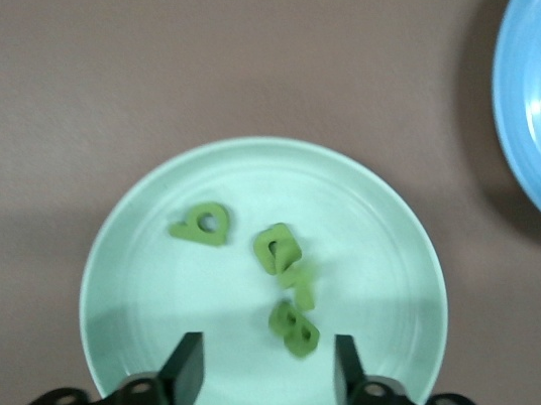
**Question:** Judging from the image, how far is pixel [467, 24] from pixel [348, 210]? [centimeters] A rough figure will do.
**Answer:** 12 cm

**Question:** Q: distance between pixel [5, 159] and pixel [531, 244]? [centimeters] A rough figure will do.
**Answer:** 31 cm

**Question:** Distance from camera to pixel [467, 24]: does it exceed 9 cm? Return a boolean.
**Answer:** True

**Question:** How far into the scene is pixel [531, 244], counting from the camera? [centimeters] A rough figure will do.
**Answer:** 22 cm

**Question:** How far away does pixel [148, 15] sit from the point where this was shot? [centimeters] A rough figure will do.
**Answer:** 23 cm

**Question:** Camera distance of pixel [5, 159]? [centimeters] A rough figure will do.
**Answer:** 24 cm

**Question:** In this picture, how far from the camera is pixel [348, 210]? [centimeters] A rough figure will do.
**Answer:** 21 cm

**Question:** How far does pixel [204, 112] lie from the point of view of this shot? [centimeters] A rough figure will do.
**Answer:** 23 cm

